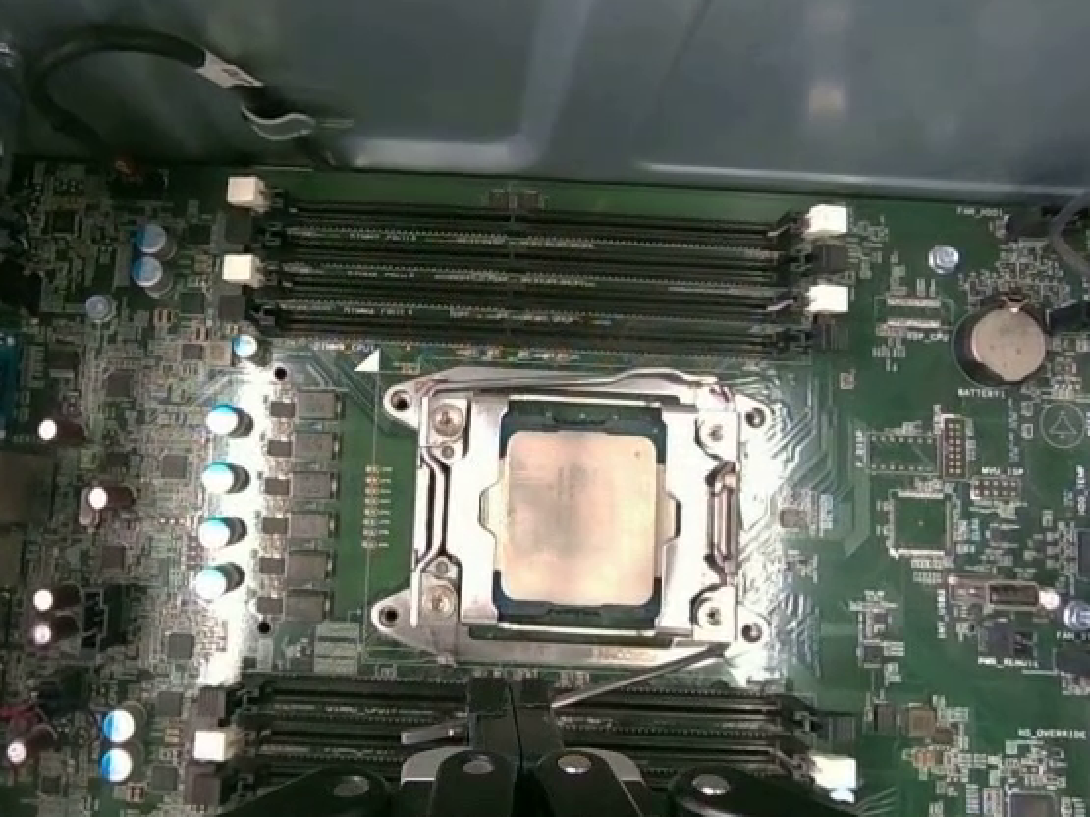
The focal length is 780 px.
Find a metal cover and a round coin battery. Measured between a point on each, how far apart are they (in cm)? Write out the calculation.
Metal cover: pixel (729, 525), depth ≈ 19.8 cm
Round coin battery: pixel (998, 344), depth ≈ 20.3 cm
Gap in the image plane ≈ 8.7 cm
Depth gap = 20.3 - 19.8 = 0.5 cm
Total distance = sqrt(gap in the image plane^2 + depth gap^2) = sqrt(8.7^2 + 0.5^2) = 8.7 cm
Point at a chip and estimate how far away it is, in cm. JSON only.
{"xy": [580, 515], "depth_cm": 19.6}
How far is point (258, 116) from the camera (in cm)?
18.8
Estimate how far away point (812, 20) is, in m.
0.141
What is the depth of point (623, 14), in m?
0.143
